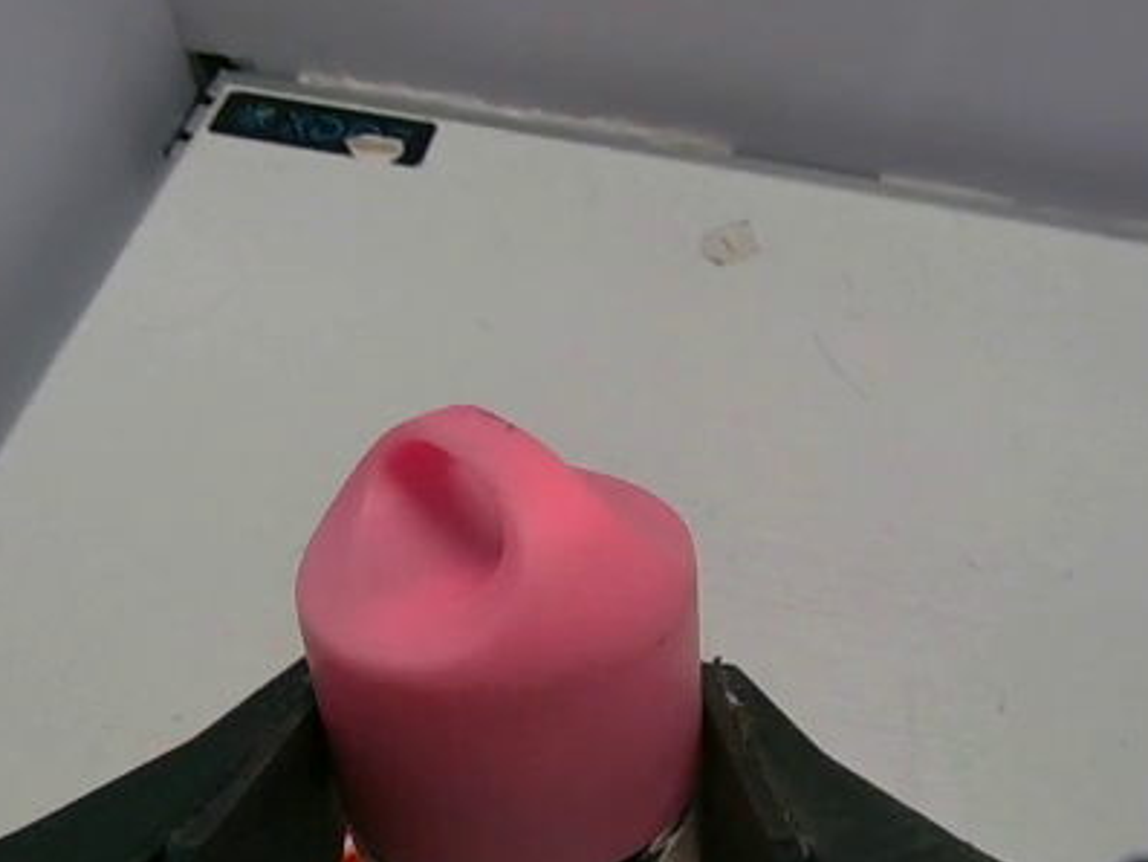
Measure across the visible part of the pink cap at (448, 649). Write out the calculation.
True size: about 4.2 cm
Endpoints: (307, 649), (698, 649)
Size in the image = 698 - 307 = 391 px
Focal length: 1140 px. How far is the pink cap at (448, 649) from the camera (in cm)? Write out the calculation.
Distance from the camera = focal length * true size / size in the image = 1140 * 4.2 / 391 = 12.2 cm
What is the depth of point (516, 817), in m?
0.12
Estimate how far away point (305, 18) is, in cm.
57.1
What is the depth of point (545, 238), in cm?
52.4
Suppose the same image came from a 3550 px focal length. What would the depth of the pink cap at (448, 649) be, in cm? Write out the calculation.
Distance from the camera = focal length * true size / size in the image = 3550 * 4.2 / 391 = 38.1 cm
